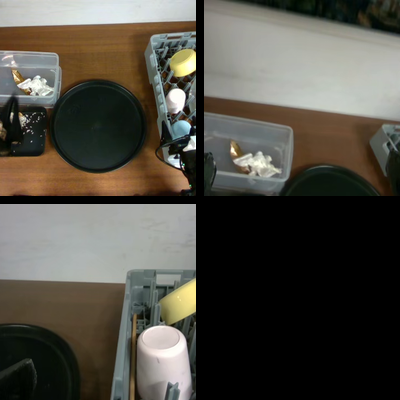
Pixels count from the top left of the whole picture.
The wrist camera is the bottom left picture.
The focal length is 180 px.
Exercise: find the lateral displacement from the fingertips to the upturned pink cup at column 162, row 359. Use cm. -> right: 4.6
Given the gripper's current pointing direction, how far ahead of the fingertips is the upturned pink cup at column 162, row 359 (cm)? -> 8.4
